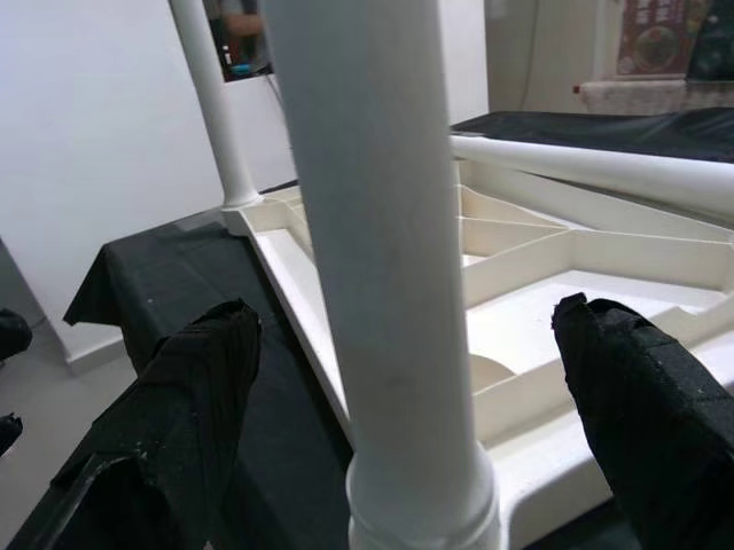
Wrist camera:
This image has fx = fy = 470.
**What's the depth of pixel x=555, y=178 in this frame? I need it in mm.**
That's 454 millimeters.

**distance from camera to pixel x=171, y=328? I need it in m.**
0.397 meters.

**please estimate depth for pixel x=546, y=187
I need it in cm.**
The depth is 45.2 centimeters.

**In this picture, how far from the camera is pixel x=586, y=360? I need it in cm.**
8.8 centimeters.

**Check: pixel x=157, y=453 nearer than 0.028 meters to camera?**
No.

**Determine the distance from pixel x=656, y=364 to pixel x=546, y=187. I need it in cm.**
About 41.3 centimeters apart.

